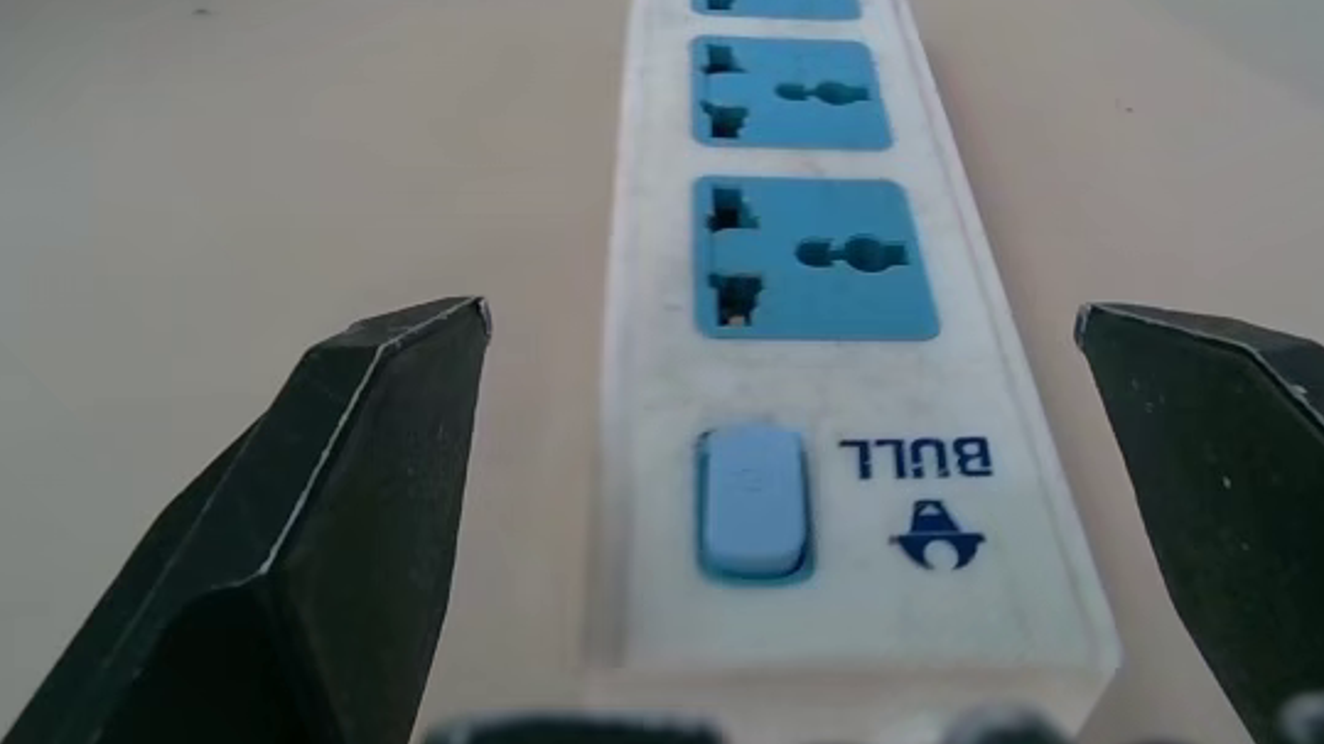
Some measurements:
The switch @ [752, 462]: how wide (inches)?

0.4 in

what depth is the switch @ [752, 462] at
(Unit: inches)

4.2 in

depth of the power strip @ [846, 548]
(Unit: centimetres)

10.1 cm

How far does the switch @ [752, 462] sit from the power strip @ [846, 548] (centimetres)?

1.3 cm

